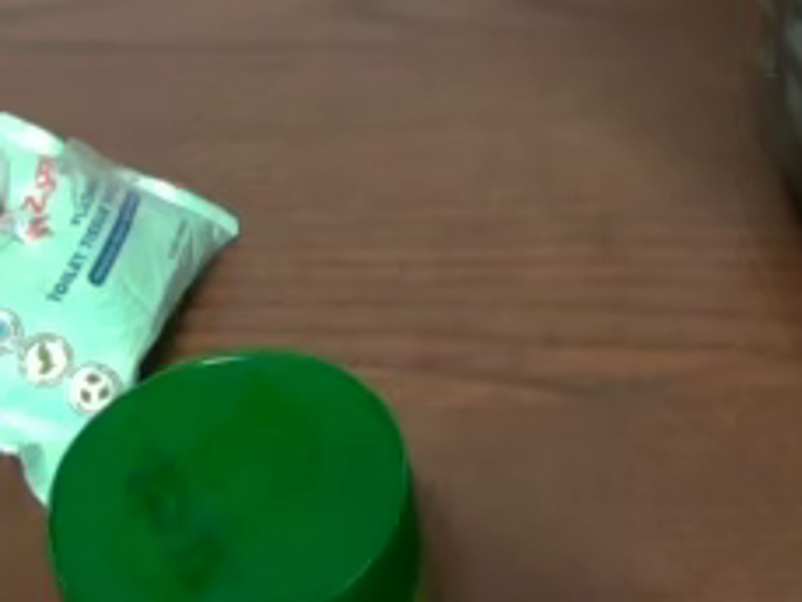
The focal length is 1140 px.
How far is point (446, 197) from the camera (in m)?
0.410
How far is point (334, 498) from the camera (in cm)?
20.2
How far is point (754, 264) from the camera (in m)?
0.367
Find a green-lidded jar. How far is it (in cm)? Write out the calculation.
Location: (232, 502)
Endpoints: (54, 565), (422, 565)
Size in the image = 422 - 54 = 368 px
True size ≈ 6.4 cm
Depth = focal length · true size / size in the image = 1140 · 6.4 / 368 = 19.8 cm
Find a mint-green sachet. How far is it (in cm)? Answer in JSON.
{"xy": [106, 239], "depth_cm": 33.8}
